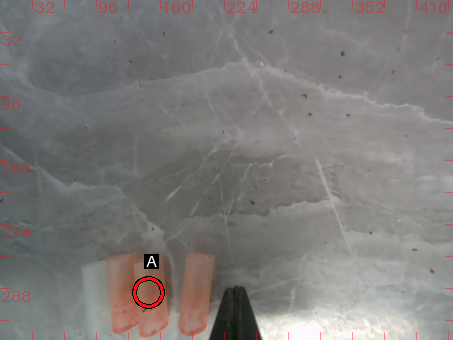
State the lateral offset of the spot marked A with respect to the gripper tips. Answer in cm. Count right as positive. -4.7
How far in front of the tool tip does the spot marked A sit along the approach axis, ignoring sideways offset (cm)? 1.4
